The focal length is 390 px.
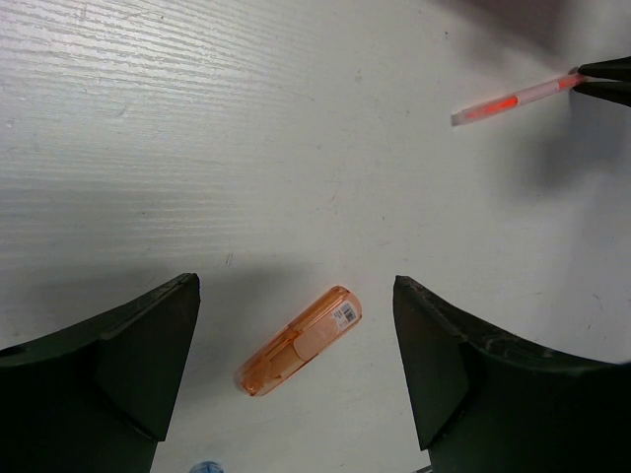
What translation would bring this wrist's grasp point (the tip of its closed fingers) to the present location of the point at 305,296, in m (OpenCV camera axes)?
(0.004, 0.017, 0.084)

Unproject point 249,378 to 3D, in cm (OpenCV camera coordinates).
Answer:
(-3.3, 8.0, 22.2)

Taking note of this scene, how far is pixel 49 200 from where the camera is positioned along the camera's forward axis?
160 mm

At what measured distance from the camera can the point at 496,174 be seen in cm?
28.9

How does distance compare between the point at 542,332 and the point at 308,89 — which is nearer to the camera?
the point at 308,89

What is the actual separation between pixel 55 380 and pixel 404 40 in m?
0.232

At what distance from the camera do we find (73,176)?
0.162m

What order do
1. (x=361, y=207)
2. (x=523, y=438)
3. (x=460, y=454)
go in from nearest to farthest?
(x=523, y=438), (x=460, y=454), (x=361, y=207)

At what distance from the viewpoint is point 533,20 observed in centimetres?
26.7

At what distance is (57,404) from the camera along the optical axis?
0.219ft

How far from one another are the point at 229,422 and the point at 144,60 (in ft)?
0.649

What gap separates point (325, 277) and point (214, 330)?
0.072 metres

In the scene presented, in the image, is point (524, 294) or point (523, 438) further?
point (524, 294)

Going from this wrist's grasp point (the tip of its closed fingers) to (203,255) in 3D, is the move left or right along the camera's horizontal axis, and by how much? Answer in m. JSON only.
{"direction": "left", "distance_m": 0.048}

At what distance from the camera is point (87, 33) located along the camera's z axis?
0.499ft

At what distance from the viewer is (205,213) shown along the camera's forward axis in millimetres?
192

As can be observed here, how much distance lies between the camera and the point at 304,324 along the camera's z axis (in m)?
0.229

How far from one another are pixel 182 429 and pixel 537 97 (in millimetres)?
333

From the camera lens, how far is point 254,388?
22.2 centimetres

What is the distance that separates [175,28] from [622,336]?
0.584 meters

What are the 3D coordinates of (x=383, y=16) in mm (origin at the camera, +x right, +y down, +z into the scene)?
(41, -124, 212)

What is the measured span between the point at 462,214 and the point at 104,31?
0.795ft

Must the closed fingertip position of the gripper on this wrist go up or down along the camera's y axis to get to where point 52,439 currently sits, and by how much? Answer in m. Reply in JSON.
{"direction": "down", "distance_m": 0.019}

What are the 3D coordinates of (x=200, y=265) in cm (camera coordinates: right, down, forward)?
(-5.5, 1.3, 19.8)

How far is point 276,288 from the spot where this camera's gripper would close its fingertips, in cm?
7.5

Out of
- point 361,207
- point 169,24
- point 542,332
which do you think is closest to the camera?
point 169,24
